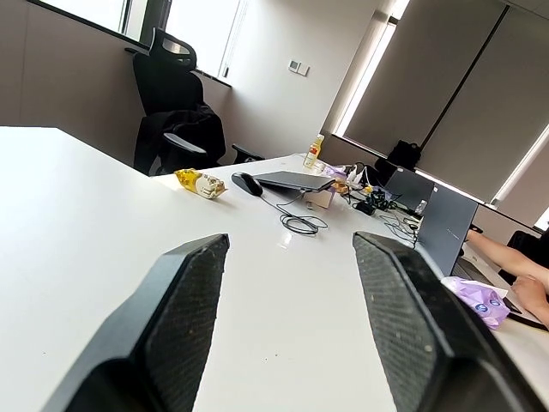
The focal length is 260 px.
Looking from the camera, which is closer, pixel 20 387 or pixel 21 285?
pixel 20 387

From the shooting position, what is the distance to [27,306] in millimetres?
219

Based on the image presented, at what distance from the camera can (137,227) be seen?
374 millimetres

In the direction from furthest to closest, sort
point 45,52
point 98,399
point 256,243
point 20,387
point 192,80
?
point 192,80
point 45,52
point 256,243
point 20,387
point 98,399

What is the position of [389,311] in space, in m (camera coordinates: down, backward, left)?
(0.024, -0.071, -0.029)

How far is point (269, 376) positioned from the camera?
259 mm

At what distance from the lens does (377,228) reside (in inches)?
37.27

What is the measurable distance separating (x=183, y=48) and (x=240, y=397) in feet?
5.61

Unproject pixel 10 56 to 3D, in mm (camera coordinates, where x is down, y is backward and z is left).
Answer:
(-562, -849, 920)

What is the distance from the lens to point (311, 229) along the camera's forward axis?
26.15 inches

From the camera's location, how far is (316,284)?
44.4 cm

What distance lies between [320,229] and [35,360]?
587 mm

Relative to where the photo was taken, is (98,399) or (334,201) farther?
(334,201)

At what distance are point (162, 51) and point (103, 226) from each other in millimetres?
1359

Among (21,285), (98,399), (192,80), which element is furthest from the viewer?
(192,80)

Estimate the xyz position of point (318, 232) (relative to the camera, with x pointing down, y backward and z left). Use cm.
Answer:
(2.4, -67.9, -9.1)

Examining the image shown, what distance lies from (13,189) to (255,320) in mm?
354

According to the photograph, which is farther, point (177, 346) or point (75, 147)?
point (75, 147)

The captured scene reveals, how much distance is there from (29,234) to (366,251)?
0.36 meters

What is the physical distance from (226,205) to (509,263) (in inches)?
41.53

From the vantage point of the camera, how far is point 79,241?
0.31 metres

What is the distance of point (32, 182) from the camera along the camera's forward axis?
0.36m

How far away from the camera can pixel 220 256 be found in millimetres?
93
